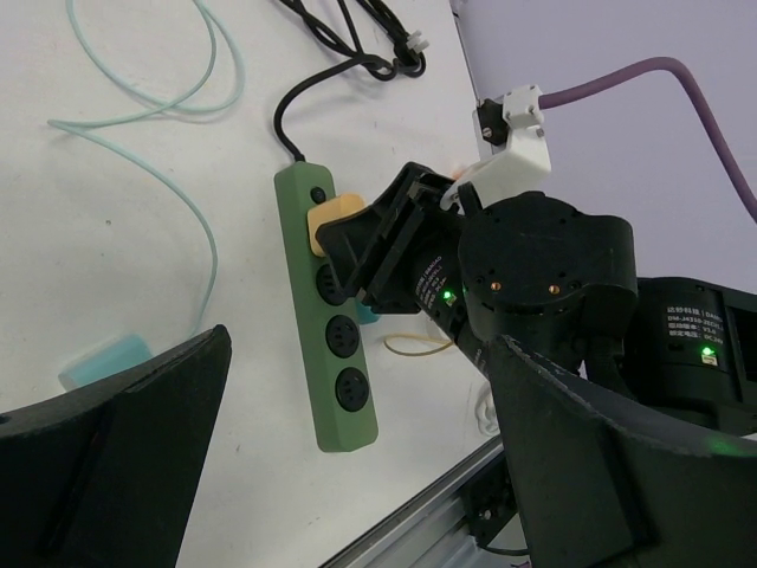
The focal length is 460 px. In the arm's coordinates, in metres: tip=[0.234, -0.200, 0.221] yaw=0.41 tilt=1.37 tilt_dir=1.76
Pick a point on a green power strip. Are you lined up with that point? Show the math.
Green power strip: at (337, 375)
Going straight down, the gripper lands at: (118, 400)
Offset right in the picture: about 0.153 m
Offset up in the picture: about 0.037 m
Picture right, in the arm's axes = (cos(yaw), sin(yaw)) = (cos(0.41), sin(0.41)) = (0.917, 0.399)
Picture up, in the arm's axes = (-sin(yaw), cos(yaw)) = (-0.399, 0.917)
Move = offset right * picture right + offset up * picture up = 0.153 * (0.917, 0.399) + 0.037 * (-0.399, 0.917) = (0.126, 0.095) m
New position = tip + move = (0.234, -0.200) + (0.126, 0.095) = (0.360, -0.105) m
Distance to move = sqrt(0.126^2 + 0.095^2) = 0.158 m
Lined up (within 0.02 m)? 0.158 >= 0.02, so no
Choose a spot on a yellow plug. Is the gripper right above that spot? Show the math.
Yellow plug: at (345, 204)
Going straight down, the gripper lands at: (118, 400)
Offset right in the picture: about 0.108 m
Offset up in the picture: about 0.158 m
Picture right, in the arm's axes = (cos(yaw), sin(yaw)) = (cos(0.41), sin(0.41)) = (0.917, 0.399)
Picture up, in the arm's axes = (-sin(yaw), cos(yaw)) = (-0.399, 0.917)
Move = offset right * picture right + offset up * picture up = 0.108 * (0.917, 0.399) + 0.158 * (-0.399, 0.917) = (0.036, 0.188) m
New position = tip + move = (0.234, -0.200) + (0.036, 0.188) = (0.270, -0.012) m
Distance to move = sqrt(0.036^2 + 0.188^2) = 0.191 m
Lined up (within 0.02 m)? 0.191 >= 0.02, so no
